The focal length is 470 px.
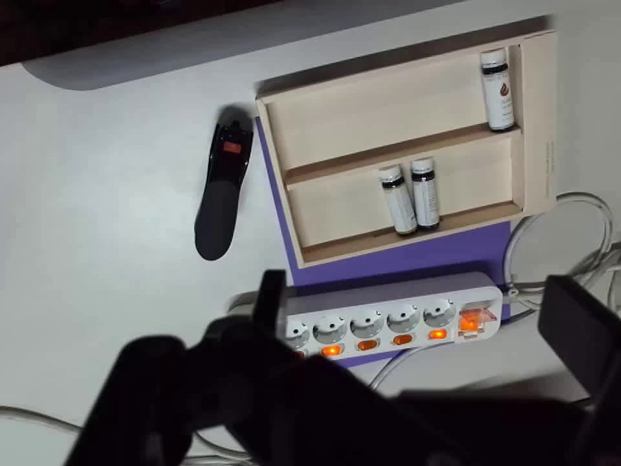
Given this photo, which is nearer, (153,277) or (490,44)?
(490,44)

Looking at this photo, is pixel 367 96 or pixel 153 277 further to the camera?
pixel 153 277

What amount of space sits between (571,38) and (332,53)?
0.781 feet

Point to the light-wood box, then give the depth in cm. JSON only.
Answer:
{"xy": [539, 123], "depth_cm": 46.0}

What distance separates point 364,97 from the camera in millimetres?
456

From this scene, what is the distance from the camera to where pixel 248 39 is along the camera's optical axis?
42.4cm

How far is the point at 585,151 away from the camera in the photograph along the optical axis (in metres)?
0.512

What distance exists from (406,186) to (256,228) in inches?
6.47

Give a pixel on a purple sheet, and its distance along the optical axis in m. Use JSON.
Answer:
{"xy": [417, 255], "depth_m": 0.543}

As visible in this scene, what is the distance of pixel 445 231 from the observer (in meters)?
0.510

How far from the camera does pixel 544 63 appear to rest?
1.429 feet

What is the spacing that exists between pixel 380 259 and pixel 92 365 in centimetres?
35.0

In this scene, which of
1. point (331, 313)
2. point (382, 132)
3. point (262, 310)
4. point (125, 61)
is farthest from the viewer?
point (331, 313)

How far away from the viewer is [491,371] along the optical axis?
0.636 m

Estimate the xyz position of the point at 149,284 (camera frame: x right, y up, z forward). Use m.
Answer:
(-0.173, -0.055, 0.516)

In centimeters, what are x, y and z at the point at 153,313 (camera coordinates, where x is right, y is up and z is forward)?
(-17.3, -8.9, 53.2)

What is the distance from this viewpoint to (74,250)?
0.490 meters

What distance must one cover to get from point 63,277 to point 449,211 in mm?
415

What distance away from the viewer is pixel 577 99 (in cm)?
48.5
